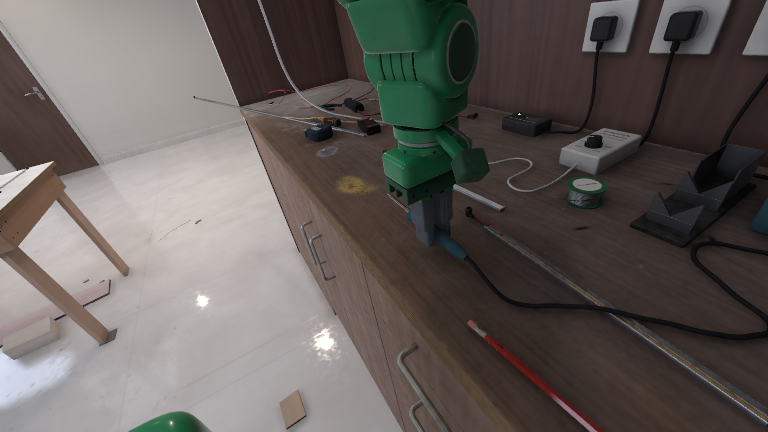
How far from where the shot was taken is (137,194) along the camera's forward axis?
3.258 meters

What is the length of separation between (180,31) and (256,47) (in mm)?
3914

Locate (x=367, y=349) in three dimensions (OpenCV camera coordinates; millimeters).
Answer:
(-52, 422, 964)

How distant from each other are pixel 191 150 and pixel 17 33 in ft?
6.715

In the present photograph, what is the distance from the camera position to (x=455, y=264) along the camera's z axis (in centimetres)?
40.8

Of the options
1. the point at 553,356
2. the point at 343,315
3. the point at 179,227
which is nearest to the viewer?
the point at 553,356

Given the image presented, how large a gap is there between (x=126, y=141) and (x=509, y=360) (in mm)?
5720

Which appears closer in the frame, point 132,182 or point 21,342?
point 21,342

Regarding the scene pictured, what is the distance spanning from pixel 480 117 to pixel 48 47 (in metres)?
5.387

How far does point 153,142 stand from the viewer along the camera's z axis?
453.8 centimetres

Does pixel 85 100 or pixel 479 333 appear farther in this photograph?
pixel 85 100

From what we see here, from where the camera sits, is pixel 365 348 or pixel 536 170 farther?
pixel 365 348

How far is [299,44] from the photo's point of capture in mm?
1498

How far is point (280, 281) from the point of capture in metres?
1.820

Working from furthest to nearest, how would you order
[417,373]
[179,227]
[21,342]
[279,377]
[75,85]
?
[75,85] > [179,227] > [21,342] > [279,377] > [417,373]

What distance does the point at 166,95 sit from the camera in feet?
14.366

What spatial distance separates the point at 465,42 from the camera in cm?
25.7

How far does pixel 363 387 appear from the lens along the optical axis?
1.235 meters

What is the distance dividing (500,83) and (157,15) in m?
5.069

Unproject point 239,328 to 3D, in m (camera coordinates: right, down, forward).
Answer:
(-0.747, 0.582, 1.576)

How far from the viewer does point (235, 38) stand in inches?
53.65

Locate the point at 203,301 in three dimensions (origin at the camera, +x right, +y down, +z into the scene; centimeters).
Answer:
(-105.3, 49.9, 177.8)

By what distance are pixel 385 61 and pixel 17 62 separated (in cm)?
566.4
